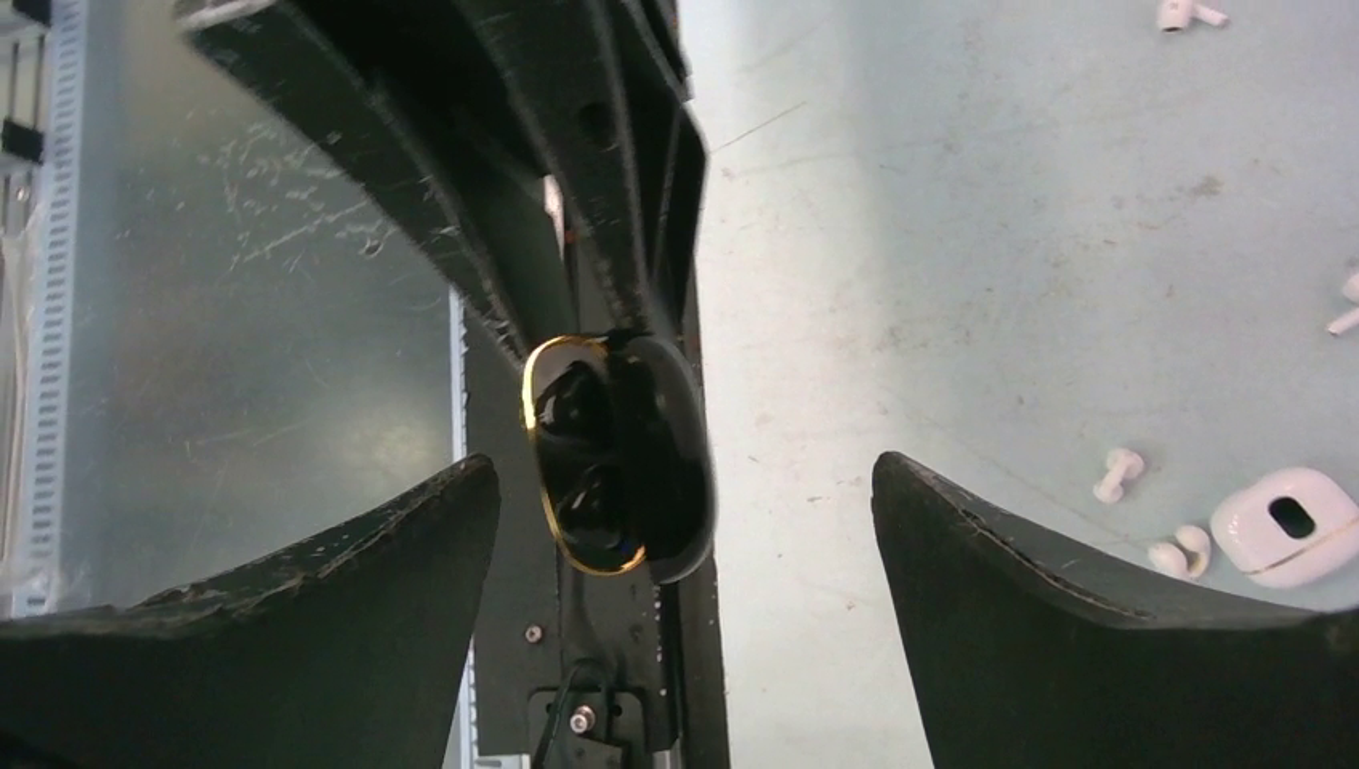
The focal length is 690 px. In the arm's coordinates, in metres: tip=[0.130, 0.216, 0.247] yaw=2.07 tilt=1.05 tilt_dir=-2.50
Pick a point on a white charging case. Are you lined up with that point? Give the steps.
White charging case: at (1286, 524)
Going straight down, the gripper lands at: (681, 468)
Offset right in the picture ≈ 0.217 m
Offset up in the picture ≈ -0.022 m
Picture right, in the arm's axes = (cos(yaw), sin(yaw)) = (cos(2.07), sin(2.07)) = (-0.479, 0.878)
Picture up, in the arm's axes = (-sin(yaw), cos(yaw)) = (-0.878, -0.479)
Move = offset right × picture right + offset up × picture up = 0.217 × (-0.479, 0.878) + (-0.022) × (-0.878, -0.479) = (-0.085, 0.201) m
Target = tip + move = (0.130, 0.216) + (-0.085, 0.201) = (0.045, 0.417) m
Length of the move = √((-0.085)² + 0.201²) = 0.218 m
Lined up (within 0.02 m)? 0.218 ≥ 0.02, so no
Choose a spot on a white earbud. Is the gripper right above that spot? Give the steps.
White earbud: at (1191, 561)
Going straight down, the gripper lands at: (681, 468)
Offset right in the picture ≈ 0.187 m
Offset up in the picture ≈ -0.040 m
Picture right, in the arm's axes = (cos(yaw), sin(yaw)) = (cos(2.07), sin(2.07)) = (-0.479, 0.878)
Picture up, in the arm's axes = (-sin(yaw), cos(yaw)) = (-0.878, -0.479)
Move = offset right × picture right + offset up × picture up = 0.187 × (-0.479, 0.878) + (-0.040) × (-0.878, -0.479) = (-0.054, 0.183) m
Target = tip + move = (0.130, 0.216) + (-0.054, 0.183) = (0.076, 0.399) m
Length of the move = √((-0.054)² + 0.183²) = 0.191 m
Lined up (within 0.02 m)? 0.191 ≥ 0.02, so no
